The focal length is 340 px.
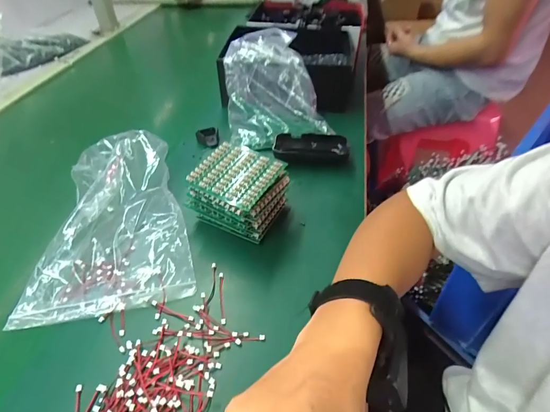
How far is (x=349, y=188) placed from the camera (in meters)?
0.46

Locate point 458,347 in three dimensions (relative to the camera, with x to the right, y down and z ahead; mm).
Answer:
(372, 287, 685)

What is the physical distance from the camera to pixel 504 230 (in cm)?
27.9

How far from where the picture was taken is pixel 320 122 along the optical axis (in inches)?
21.28

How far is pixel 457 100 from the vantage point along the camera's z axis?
40.80 inches

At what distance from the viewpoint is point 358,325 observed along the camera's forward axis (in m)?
0.23

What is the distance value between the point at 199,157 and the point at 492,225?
395mm

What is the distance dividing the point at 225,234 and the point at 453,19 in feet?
3.54

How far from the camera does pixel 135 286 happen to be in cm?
36.1

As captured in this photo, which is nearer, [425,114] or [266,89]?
[266,89]

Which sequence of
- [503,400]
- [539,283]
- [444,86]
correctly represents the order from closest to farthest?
[539,283], [503,400], [444,86]

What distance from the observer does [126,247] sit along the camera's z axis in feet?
1.28

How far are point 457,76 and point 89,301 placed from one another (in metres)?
1.12

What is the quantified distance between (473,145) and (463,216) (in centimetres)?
111.3

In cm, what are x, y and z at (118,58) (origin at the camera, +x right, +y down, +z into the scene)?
(-52.2, -49.2, 112.6)

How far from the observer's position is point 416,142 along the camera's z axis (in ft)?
4.01

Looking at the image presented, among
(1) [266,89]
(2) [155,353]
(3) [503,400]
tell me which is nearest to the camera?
(2) [155,353]

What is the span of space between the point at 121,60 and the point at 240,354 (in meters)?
1.14

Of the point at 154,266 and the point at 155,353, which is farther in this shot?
the point at 154,266

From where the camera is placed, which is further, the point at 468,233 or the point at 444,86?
the point at 444,86

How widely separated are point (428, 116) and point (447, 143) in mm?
248

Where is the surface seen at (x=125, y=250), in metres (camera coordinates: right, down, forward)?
(-0.172, 0.051, 0.389)

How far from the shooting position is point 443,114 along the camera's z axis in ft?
3.46
